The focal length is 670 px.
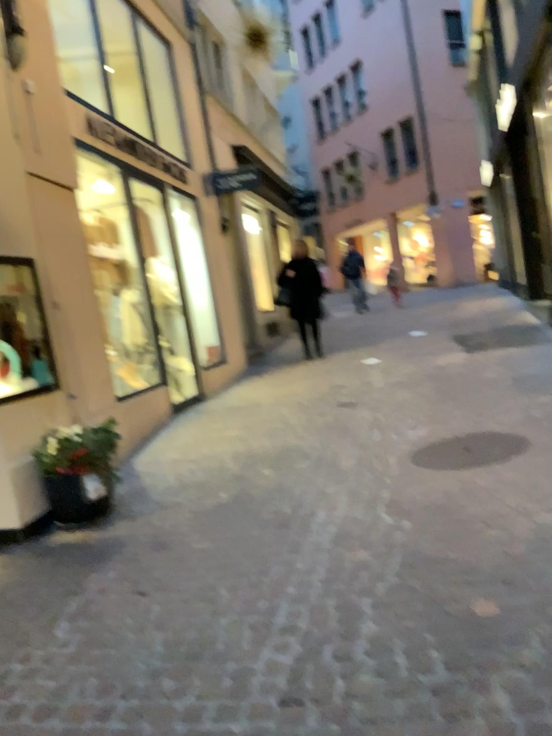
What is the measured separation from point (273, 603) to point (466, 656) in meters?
0.87

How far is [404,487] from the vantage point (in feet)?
12.4

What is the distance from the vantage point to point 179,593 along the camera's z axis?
9.65 ft

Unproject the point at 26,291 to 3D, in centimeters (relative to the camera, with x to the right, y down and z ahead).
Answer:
(-166, -51, 444)

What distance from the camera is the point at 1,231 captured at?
4.26 meters

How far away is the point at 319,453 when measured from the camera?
15.7 ft

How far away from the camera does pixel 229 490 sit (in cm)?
427

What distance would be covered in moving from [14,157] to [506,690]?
410 centimetres

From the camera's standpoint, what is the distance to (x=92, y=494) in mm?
4018

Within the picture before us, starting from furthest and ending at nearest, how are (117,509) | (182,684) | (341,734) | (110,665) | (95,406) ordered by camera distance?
1. (95,406)
2. (117,509)
3. (110,665)
4. (182,684)
5. (341,734)

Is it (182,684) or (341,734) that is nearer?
(341,734)

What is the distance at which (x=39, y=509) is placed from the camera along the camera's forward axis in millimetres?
4054

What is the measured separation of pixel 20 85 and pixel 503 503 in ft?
13.1

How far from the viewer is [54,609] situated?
2983 millimetres

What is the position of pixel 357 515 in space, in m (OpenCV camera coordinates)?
(0.43, 0.77, 3.50)

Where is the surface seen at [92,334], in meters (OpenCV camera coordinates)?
(-1.37, -0.25, 4.98)

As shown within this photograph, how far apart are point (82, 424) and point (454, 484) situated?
236 centimetres

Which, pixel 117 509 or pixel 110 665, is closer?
pixel 110 665

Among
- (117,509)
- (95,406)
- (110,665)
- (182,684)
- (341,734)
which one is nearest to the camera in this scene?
(341,734)

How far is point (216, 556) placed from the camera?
10.8ft

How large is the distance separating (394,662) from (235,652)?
587 mm

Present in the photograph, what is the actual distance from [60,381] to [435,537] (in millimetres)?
2803
